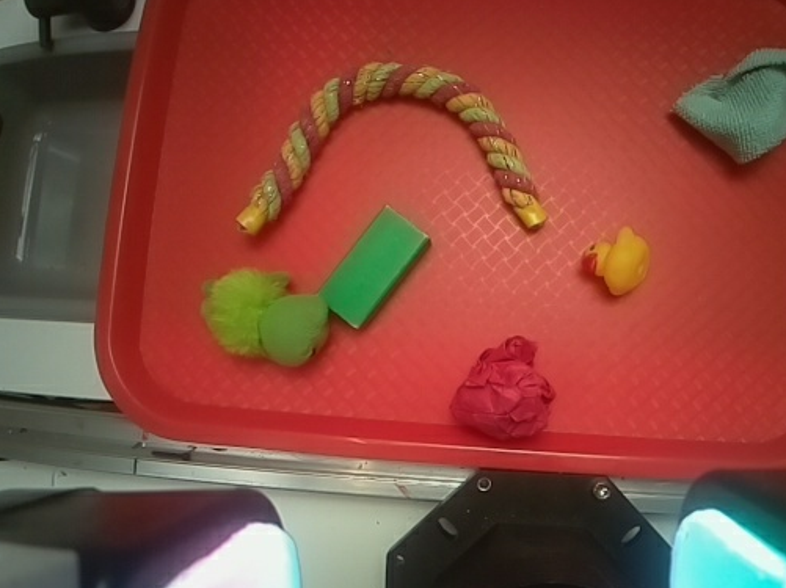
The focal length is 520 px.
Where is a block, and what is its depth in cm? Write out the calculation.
Position in the image: (378, 267)
Edges: (337, 314), (409, 222)
Size in the image = √((409 − 337)² + (314 − 222)²) = 117 px
Physical size ≈ 6.1 cm
Distance from the camera = focal length × physical size / size in the image = 520 × 6.1 / 117 = 27.1 cm
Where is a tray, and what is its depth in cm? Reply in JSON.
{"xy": [465, 452], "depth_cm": 26.8}
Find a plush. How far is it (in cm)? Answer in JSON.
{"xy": [265, 315], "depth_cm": 26.0}
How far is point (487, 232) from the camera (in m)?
0.29
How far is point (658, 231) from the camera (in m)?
0.29
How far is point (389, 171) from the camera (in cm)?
28.8
